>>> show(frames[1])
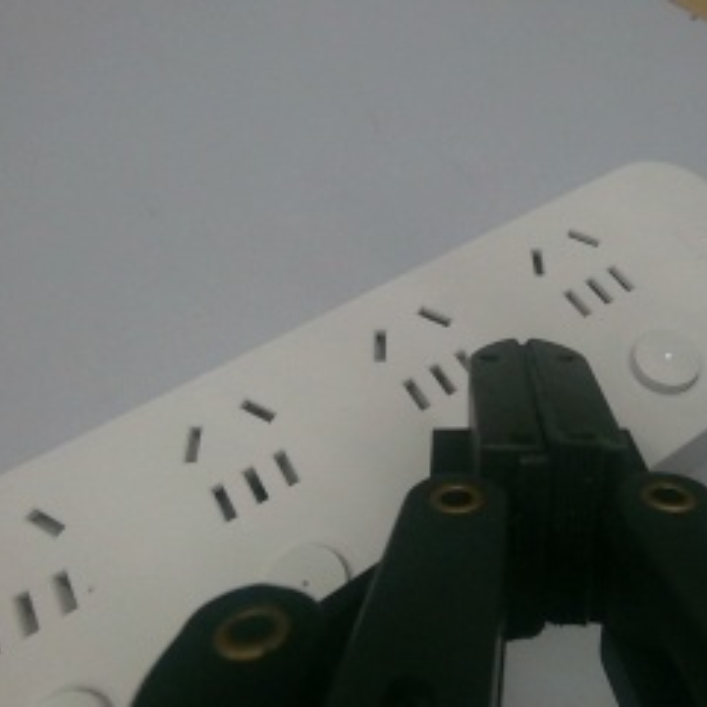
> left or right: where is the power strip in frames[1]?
Left
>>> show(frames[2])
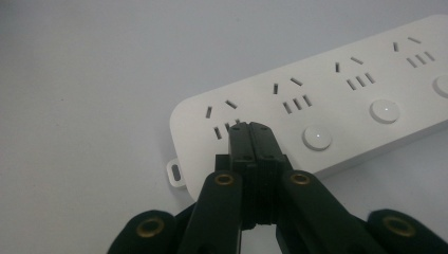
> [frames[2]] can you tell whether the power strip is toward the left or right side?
Right
